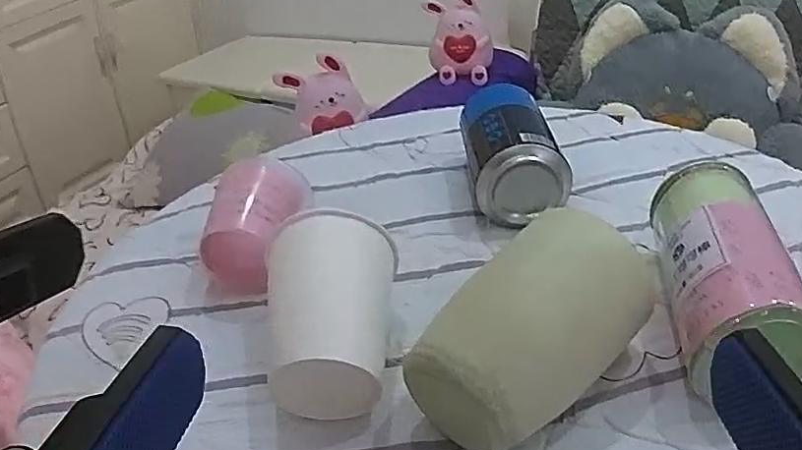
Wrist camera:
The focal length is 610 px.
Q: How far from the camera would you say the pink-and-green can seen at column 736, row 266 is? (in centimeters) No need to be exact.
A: 25cm
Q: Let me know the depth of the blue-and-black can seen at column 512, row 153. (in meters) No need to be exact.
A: 0.38m
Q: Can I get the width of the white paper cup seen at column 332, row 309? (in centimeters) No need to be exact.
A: 6cm
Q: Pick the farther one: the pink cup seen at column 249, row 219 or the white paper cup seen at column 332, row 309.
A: the pink cup
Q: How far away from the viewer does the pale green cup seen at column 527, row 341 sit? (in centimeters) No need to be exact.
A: 23cm
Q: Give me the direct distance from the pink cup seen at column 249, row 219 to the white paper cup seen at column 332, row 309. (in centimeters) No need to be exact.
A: 11cm
